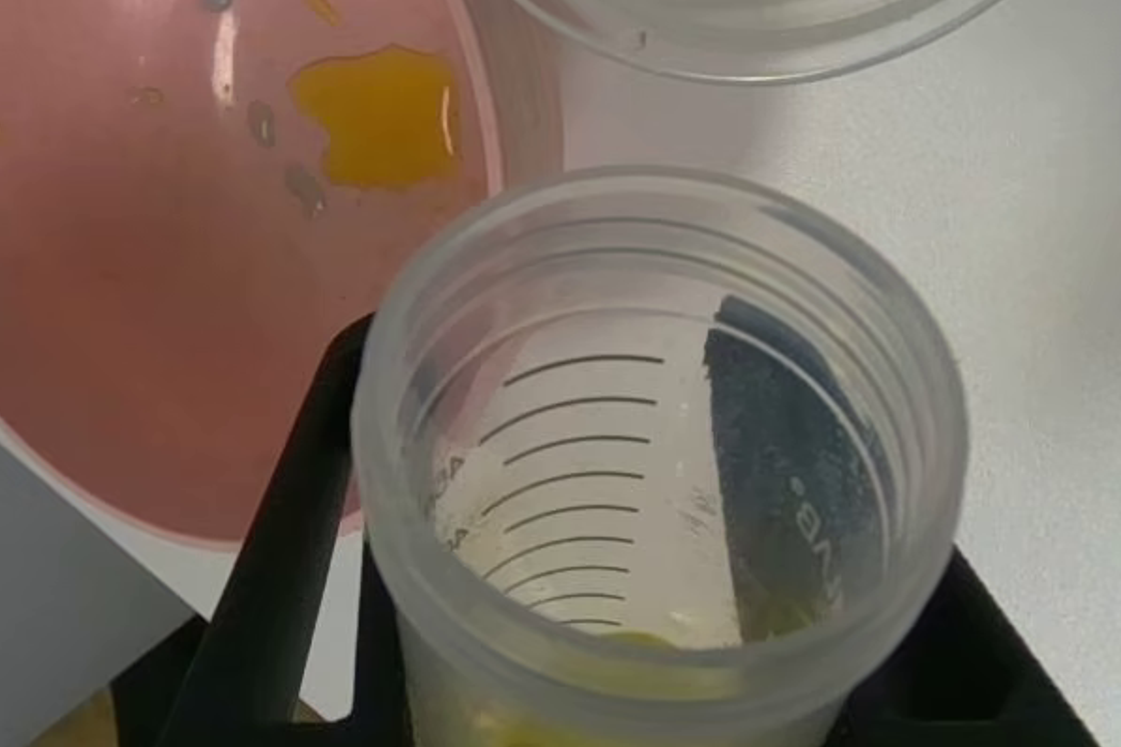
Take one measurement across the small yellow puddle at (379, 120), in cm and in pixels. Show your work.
Physical size ≈ 2.9 cm
Opposite edges: (366, 54), (393, 190)
Apparent size = √((393 - 366)² + (190 - 54)²) = 139 px
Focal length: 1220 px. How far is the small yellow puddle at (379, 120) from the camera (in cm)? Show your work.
Distance from the camera = focal length × physical size / apparent size = 1220 × 2.9 / 139 = 25.5 cm
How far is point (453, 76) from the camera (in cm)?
24.8
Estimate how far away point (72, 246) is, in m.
0.272
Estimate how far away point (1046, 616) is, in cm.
24.0
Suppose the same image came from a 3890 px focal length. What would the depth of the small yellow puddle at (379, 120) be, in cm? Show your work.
Distance from the camera = focal length × physical size / apparent size = 3890 × 2.9 / 139 = 81.2 cm
